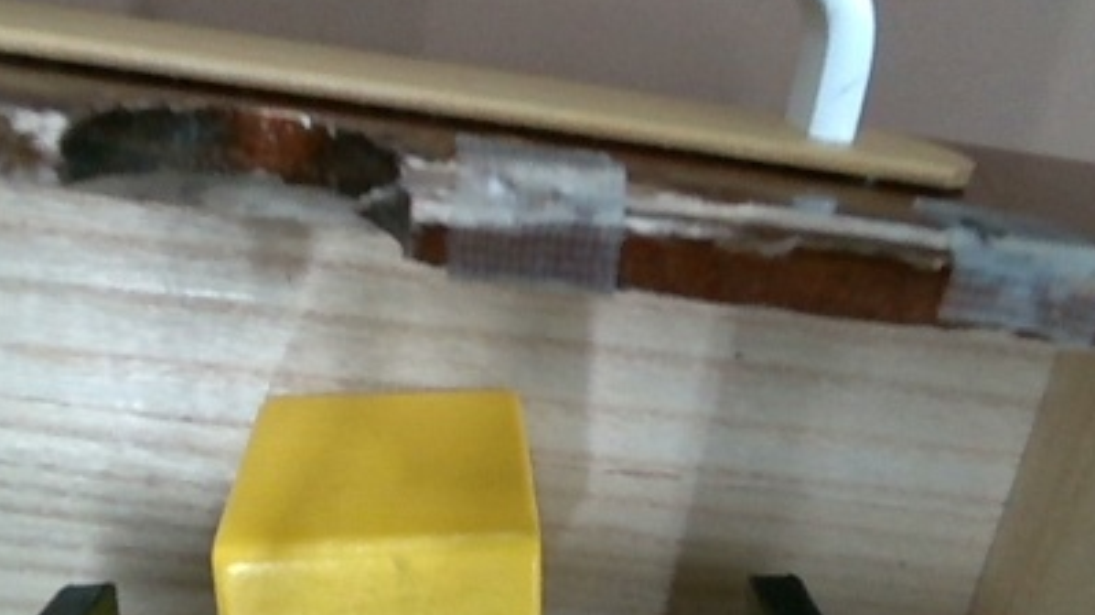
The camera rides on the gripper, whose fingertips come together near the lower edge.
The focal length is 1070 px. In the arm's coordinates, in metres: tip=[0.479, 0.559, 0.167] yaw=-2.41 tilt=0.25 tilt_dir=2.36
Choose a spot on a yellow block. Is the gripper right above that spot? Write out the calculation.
Yellow block: pixel (380, 536)
Spot straight below the gripper: (436, 596)
Error right in the image ~ -0.008 m
Error up in the image ~ 0.012 m
Image right, in the arm's axes = (cos(yaw), sin(yaw)) = (cos(-2.41), sin(-2.41)) = (-0.744, -0.668)
Image up, in the arm's axes = (-sin(yaw), cos(yaw)) = (0.668, -0.744)
Move = error right * image right + error up * image up = -0.008 * (-0.744, -0.668) + 0.012 * (0.668, -0.744) = (0.014, -0.004) m
Goal = tip + move = (0.479, 0.559) + (0.014, -0.004) = (0.493, 0.555) m
Length of the move = sqrt(0.014**2 + (-0.004)**2) = 0.015 m
Lined up (within 0.02 m)? 0.015 < 0.02, so yes
